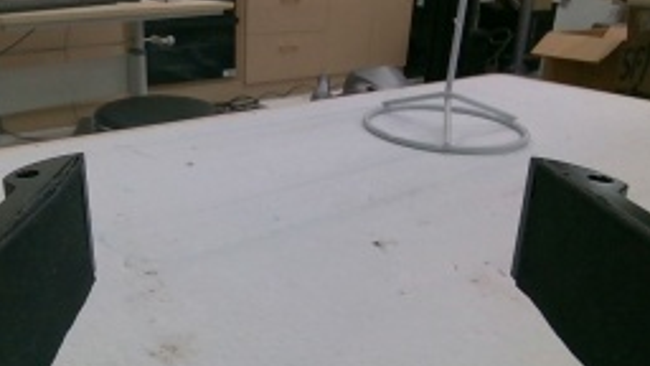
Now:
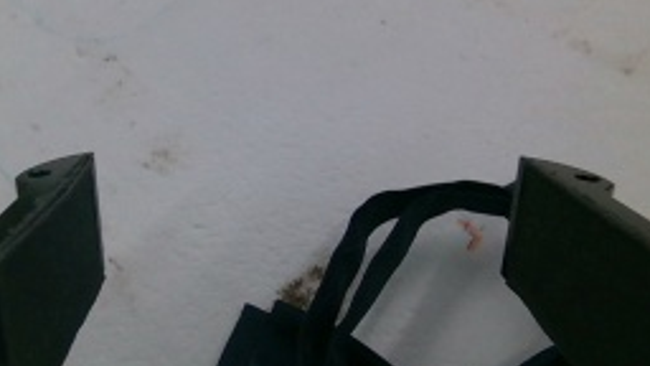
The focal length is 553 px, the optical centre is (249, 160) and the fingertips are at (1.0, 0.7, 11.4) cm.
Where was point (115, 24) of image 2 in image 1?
[164, 252]
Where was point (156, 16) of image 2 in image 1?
[201, 254]
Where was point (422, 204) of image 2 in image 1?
out of view
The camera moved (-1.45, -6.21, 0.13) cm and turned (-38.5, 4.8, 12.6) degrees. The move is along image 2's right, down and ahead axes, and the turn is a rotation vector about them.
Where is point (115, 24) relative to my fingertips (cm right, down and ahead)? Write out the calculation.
In image 1: (164, 252)
Lens distortion: small
Without the rotation = (164, 252) rotated by (38.5, -4.8, -12.6) degrees = (81, -119)
Disparity in y = -119 − 24 = -143 px
Pixels from centre = -119 − 160 = -279 px
Depth = (focal length × move down − pixels from centre × move ahead) / disparity = (553 × (-6.21) − (-279) × 0.13) / (-143) = (-3434.13 − (-36.27)) / (-143) = -3397.86 / (-143) = 23.8 cm
Right of the camera = (x − centre x) × depth / focal length = (115 − 249) × 23.8 / 553 = -5.8 cm
Down from the camera = (y − centre y) × depth / focal length = (24 − 160) × 23.8 / 553 = -5.9 cm
Offset = (right, down, depth) − fingertips = (-5.8, -5.9, 23.8) − (1.0, 0.7, 11.4) = (-6.8, -6.6, 12.4) cm
Would closing now pinch that exact spot? no
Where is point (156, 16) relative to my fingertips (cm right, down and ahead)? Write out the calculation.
In image 1: (201, 254)
Lens distortion: small
Without the rotation = (201, 254) rotated by (38.5, -4.8, -12.6) degrees = (123, -126)
Disparity in y = -126 − 16 = -142 px
Pixels from centre = -126 − 160 = -286 px
Depth = (focal length × move down − pixels from centre × move ahead) / disparity = (553 × (-6.21) − (-286) × 0.13) / (-142) = (-3434.13 − (-37.18)) / (-142) = -3396.95 / (-142) = 23.9 cm
Right of the camera = (x − centre x) × depth / focal length = (156 − 249) × 23.9 / 553 = -4.0 cm
Down from the camera = (y − centre y) × depth / focal length = (16 − 160) × 23.9 / 553 = -6.2 cm
Offset = (right, down, depth) − fingertips = (-4.0, -6.2, 23.9) − (1.0, 0.7, 11.4) = (-5.0, -6.9, 12.5) cm
Would closing now pinch that exact spot? no
